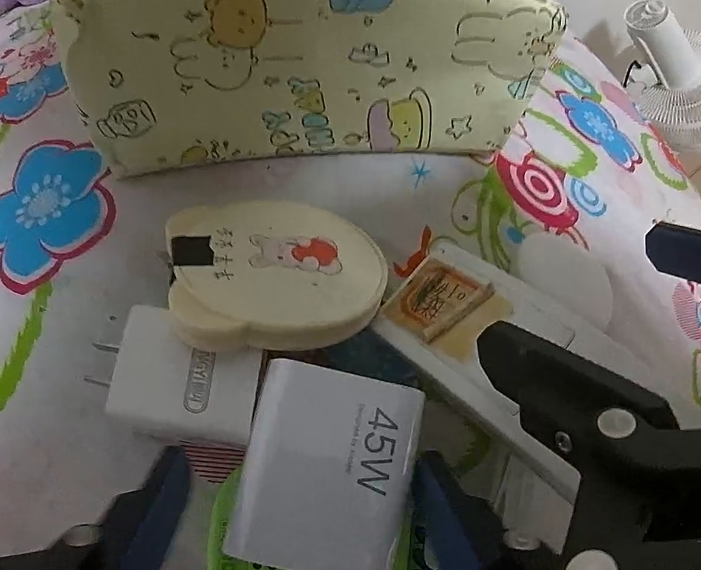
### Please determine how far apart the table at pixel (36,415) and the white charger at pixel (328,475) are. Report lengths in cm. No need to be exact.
My estimate is 11 cm.

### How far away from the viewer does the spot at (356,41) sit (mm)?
I'd estimate 137 mm.

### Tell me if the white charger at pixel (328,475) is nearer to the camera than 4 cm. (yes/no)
No.

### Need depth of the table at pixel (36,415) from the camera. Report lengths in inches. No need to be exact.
Looks like 5 in.

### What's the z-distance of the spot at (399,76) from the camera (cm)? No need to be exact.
Roughly 16 cm from the viewpoint.

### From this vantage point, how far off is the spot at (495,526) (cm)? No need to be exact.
Roughly 8 cm.

